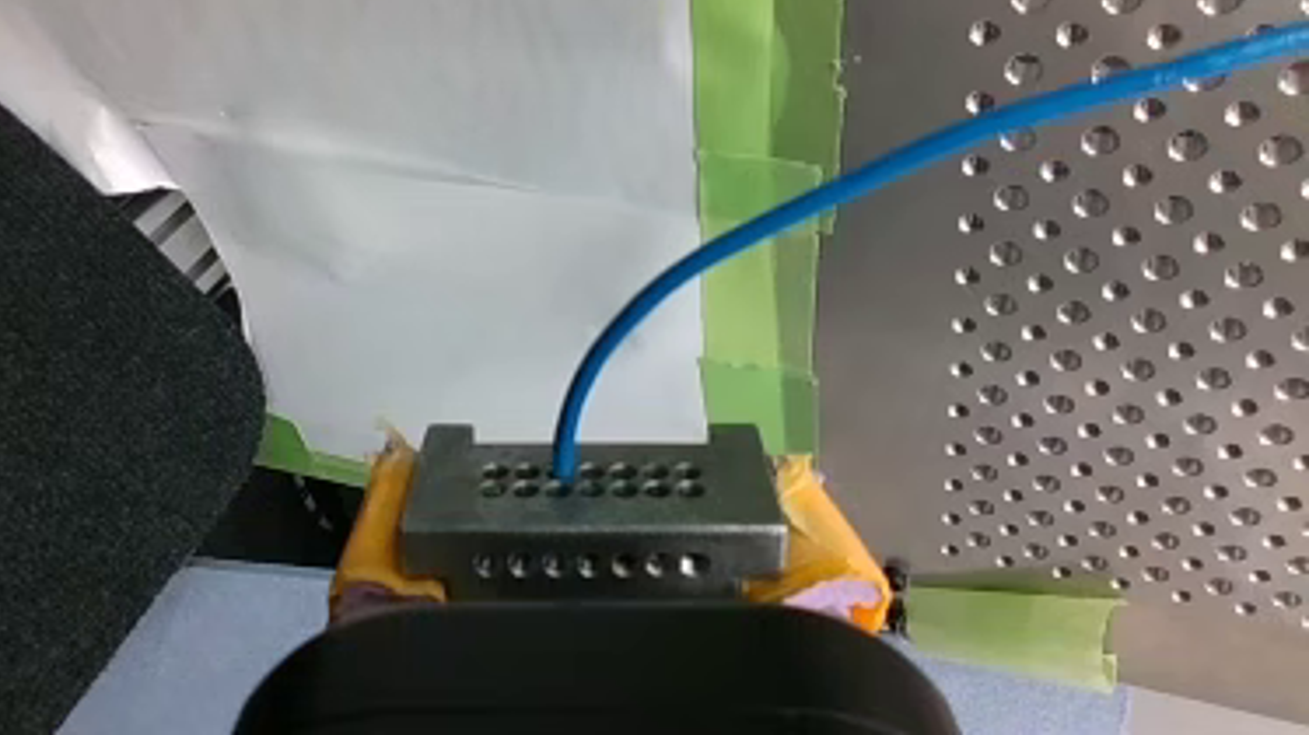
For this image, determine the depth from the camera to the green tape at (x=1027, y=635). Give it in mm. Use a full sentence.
From the viewpoint of this photo, the green tape at (x=1027, y=635) is 414 millimeters away.
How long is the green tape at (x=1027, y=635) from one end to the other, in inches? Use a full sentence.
Measured along its longest side, the green tape at (x=1027, y=635) is about 3.0 inches.
